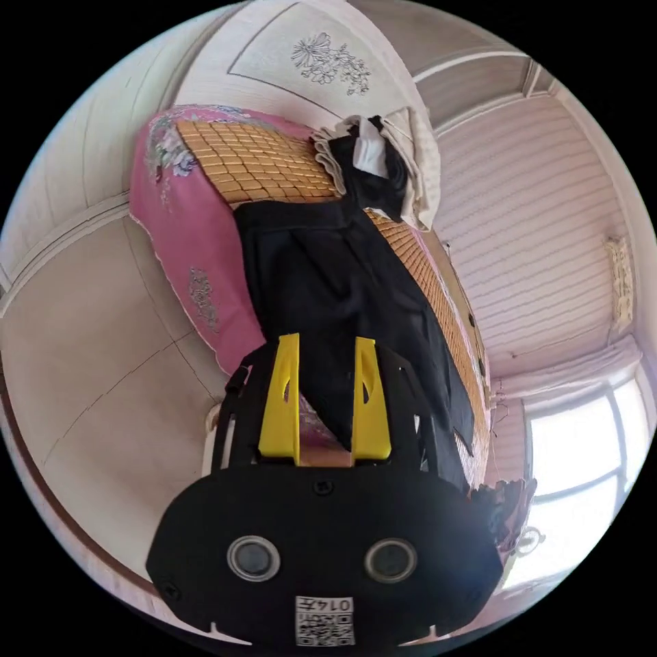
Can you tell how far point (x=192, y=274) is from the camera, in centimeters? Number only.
25.3
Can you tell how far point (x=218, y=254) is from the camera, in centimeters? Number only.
21.5
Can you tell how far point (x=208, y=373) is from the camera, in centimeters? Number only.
54.4
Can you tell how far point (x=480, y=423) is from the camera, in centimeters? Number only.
87.6
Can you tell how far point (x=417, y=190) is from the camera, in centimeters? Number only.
32.4
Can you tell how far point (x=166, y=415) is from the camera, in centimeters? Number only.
41.8
